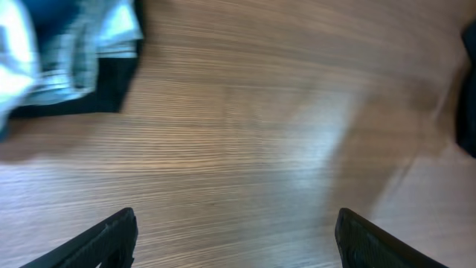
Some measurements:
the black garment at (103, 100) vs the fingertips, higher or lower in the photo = Higher
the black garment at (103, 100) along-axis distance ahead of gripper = 14 cm
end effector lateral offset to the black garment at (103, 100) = Left 13 cm
